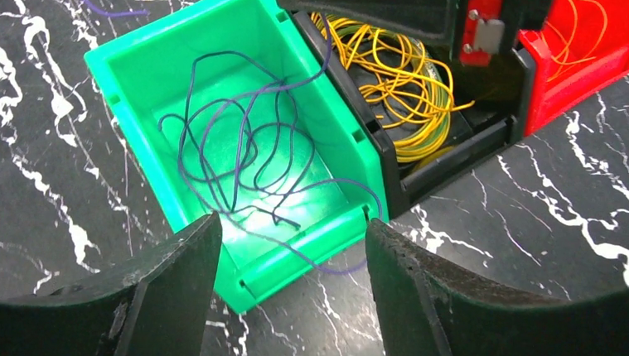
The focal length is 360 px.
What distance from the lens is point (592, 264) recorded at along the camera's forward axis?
291 mm

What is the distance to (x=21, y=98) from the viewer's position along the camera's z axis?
272 mm

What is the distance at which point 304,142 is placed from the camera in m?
0.284

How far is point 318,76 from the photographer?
215mm

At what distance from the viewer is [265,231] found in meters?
0.268

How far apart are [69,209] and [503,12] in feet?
0.966

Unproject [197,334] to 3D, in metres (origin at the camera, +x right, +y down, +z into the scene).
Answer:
(-0.039, 0.052, 0.117)

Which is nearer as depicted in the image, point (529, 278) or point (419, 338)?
point (419, 338)

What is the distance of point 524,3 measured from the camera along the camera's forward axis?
9.0cm

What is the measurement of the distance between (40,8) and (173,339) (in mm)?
332

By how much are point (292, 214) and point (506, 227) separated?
0.170m

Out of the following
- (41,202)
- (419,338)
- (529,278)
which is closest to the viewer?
(419,338)

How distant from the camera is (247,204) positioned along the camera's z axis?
27.0 centimetres

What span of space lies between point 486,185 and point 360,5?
0.215 metres

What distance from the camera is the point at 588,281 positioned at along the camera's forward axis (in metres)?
0.288

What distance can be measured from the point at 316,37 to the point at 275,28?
0.088 ft

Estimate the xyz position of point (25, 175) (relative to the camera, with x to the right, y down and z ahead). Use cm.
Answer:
(-22.2, -0.2, 26.1)

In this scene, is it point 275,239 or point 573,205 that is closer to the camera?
point 275,239

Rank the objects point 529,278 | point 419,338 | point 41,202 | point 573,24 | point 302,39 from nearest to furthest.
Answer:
1. point 419,338
2. point 302,39
3. point 41,202
4. point 529,278
5. point 573,24

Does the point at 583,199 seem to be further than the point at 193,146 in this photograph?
Yes

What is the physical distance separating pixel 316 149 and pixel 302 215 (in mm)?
54

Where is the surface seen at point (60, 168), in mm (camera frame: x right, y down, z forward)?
(-197, -7, 265)

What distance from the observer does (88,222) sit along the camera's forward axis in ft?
0.851
